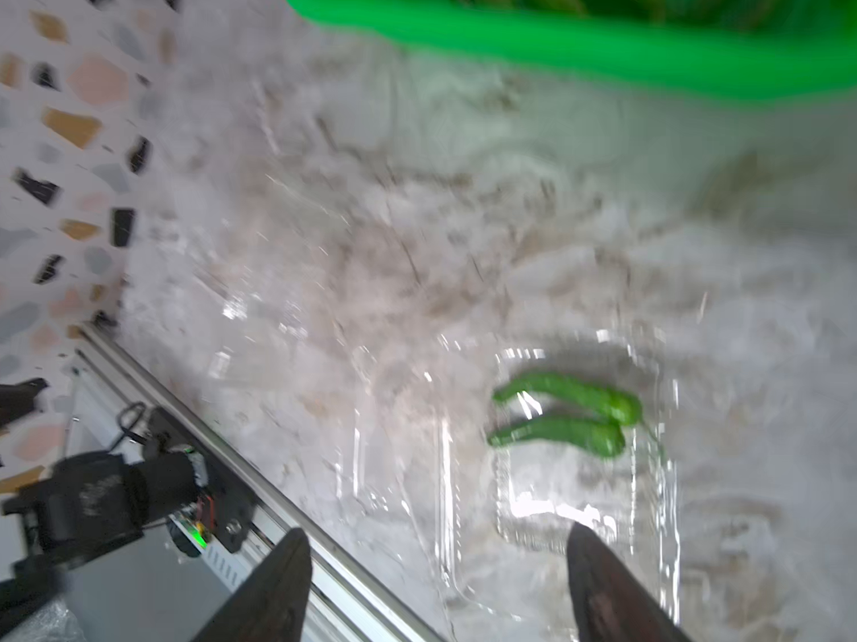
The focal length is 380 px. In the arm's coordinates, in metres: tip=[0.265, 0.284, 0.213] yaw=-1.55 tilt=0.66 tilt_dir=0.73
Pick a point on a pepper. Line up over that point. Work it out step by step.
Pepper: at (597, 437)
Going straight down, the gripper lands at: (564, 415)
Offset right in the image ≈ 0.024 m
Offset up in the image ≈ -0.005 m
Image right, in the arm's axes = (cos(yaw), sin(yaw)) = (cos(-1.55), sin(-1.55)) = (0.021, -1.000)
Image up, in the arm's axes = (-sin(yaw), cos(yaw)) = (1.000, 0.021)
Move = offset right × image right + offset up × image up = 0.024 × (0.021, -1.000) + (-0.005) × (1.000, 0.021) = (-0.004, -0.024) m
Goal = tip + move = (0.265, 0.284) + (-0.004, -0.024) = (0.261, 0.260) m
Length of the move = √((-0.004)² + (-0.024)²) = 0.024 m
Lined up to begin with (within 0.02 m)? 0.024 ≥ 0.02, so no
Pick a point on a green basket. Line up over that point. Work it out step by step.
Green basket: at (638, 53)
Going straight down, the gripper lands at: (564, 415)
Offset right in the image ≈ 0.045 m
Offset up in the image ≈ 0.166 m
Image right, in the arm's axes = (cos(yaw), sin(yaw)) = (cos(-1.55), sin(-1.55)) = (0.021, -1.000)
Image up, in the arm's axes = (-sin(yaw), cos(yaw)) = (1.000, 0.021)
Move = offset right × image right + offset up × image up = 0.045 × (0.021, -1.000) + 0.166 × (1.000, 0.021) = (0.167, -0.042) m
Goal = tip + move = (0.265, 0.284) + (0.167, -0.042) = (0.432, 0.242) m
Length of the move = √(0.167² + (-0.042)²) = 0.172 m
Lined up to begin with (within 0.02 m)? 0.172 ≥ 0.02, so no
